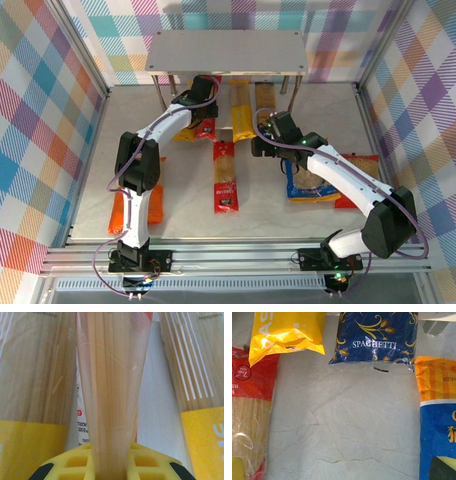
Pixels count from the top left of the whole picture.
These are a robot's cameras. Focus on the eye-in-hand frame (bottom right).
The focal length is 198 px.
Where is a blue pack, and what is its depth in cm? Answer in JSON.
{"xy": [376, 327], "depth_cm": 18.0}
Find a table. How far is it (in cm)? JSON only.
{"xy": [341, 422], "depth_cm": 26.0}
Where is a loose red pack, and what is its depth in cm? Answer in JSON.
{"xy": [240, 422], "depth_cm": 25.0}
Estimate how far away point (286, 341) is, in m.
0.195
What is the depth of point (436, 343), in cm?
26.0
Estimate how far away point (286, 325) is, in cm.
18.9
